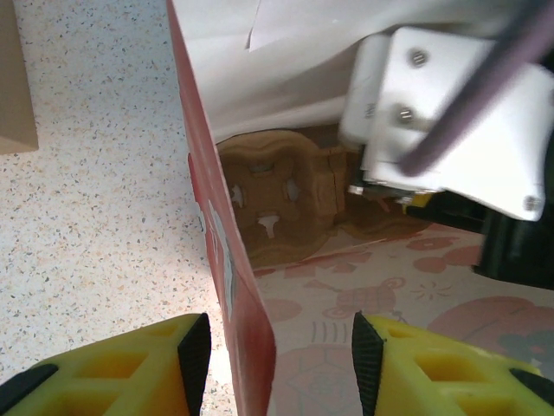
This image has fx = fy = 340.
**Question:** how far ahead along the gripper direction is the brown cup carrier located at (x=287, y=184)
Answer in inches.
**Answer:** 8.1

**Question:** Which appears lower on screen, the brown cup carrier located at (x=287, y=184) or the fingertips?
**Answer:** the fingertips

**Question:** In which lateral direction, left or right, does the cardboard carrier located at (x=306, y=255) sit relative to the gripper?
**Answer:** right

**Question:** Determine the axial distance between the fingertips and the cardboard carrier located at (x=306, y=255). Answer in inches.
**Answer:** 6.5

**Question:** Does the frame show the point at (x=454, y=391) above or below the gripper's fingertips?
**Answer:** below

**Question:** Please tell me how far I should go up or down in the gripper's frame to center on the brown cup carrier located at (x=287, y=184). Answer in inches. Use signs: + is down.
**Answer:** 1.7

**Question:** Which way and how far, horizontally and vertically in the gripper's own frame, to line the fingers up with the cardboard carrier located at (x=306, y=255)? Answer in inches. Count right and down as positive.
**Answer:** 0.8, 3.5

